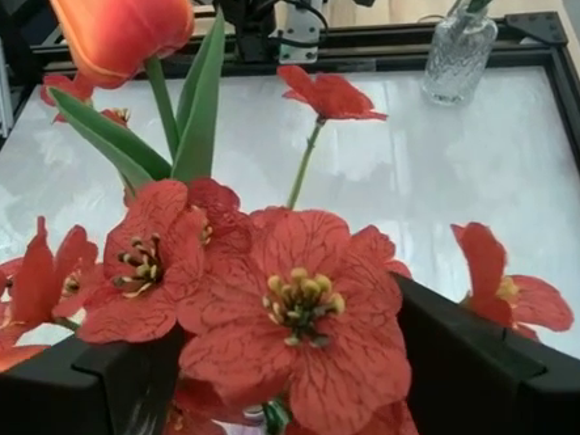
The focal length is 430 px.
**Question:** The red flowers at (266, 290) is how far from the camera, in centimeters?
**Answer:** 7.4

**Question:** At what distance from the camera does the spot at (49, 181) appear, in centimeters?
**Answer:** 52.4

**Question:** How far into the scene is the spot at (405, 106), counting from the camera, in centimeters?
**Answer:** 54.7

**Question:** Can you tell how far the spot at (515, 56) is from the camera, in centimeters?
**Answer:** 55.8

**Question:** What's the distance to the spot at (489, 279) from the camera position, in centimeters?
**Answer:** 8.7

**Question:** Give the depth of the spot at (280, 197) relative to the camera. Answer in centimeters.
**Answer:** 48.6

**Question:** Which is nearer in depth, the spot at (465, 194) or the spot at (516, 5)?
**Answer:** spot at (465, 194)

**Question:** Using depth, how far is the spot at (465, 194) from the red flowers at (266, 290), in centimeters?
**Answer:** 44.0

